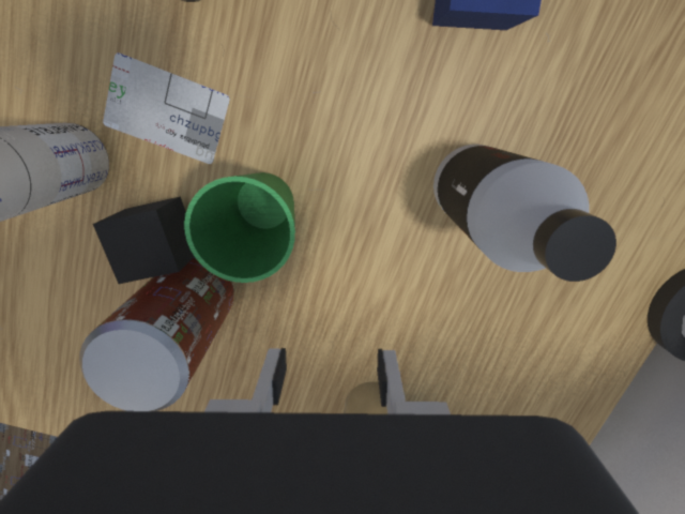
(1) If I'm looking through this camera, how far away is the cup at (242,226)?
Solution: 33.4 centimeters
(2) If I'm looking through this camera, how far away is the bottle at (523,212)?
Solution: 20.4 centimeters
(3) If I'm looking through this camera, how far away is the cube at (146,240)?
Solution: 30.5 centimeters
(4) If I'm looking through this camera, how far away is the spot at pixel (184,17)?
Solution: 29.9 centimeters
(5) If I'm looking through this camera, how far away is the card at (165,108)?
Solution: 31.9 centimeters
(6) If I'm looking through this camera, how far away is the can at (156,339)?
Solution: 24.7 centimeters
